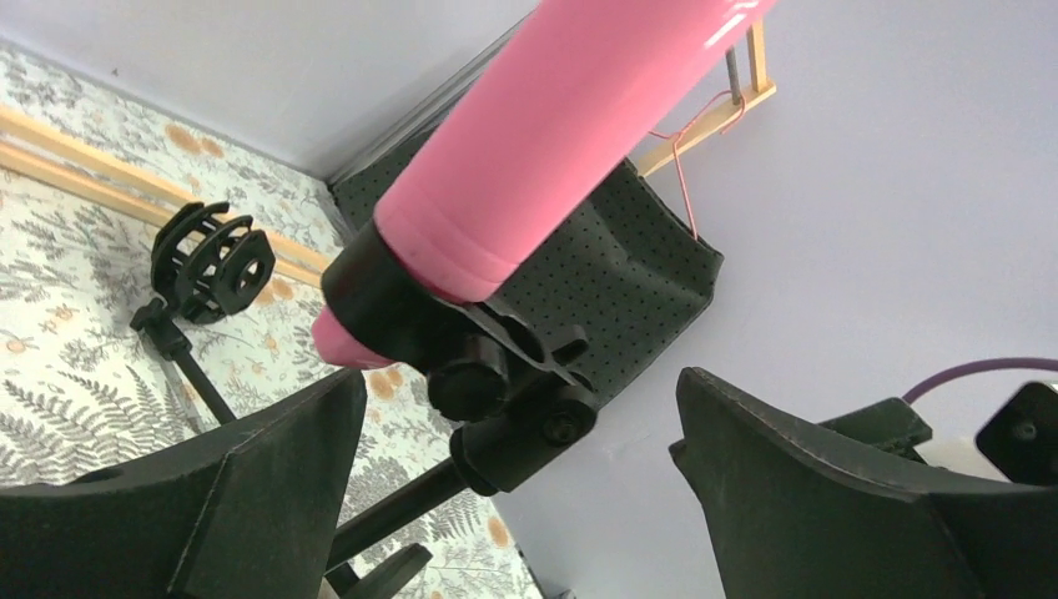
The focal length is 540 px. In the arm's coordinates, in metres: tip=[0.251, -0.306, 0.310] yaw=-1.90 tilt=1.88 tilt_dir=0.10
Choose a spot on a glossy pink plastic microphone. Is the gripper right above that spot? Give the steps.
Glossy pink plastic microphone: at (600, 63)
Where the gripper would land: (523, 372)
Gap right in the picture ≈ -0.053 m (as if seen from straight overhead; perspective puts the point's pixel right of the landing spot)
Gap up in the picture ≈ -0.029 m (as if seen from straight overhead; perspective puts the point's pixel above the landing spot)
Picture right, in the arm's axes = (cos(yaw), sin(yaw)) = (cos(-1.90), sin(-1.90)) = (-0.323, -0.946)
Picture up, in the arm's axes = (-sin(yaw), cos(yaw)) = (0.946, -0.323)
Move = gap right × picture right + gap up × picture up = -0.053 × (-0.323, -0.946) + (-0.029) × (0.946, -0.323) = (-0.010, 0.060) m
Target = tip + move = (0.251, -0.306) + (-0.010, 0.060) = (0.241, -0.246) m
Distance to move = √((-0.010)² + 0.060²) = 0.061 m
Lined up (within 0.02 m)? 0.061 ≥ 0.02, so no
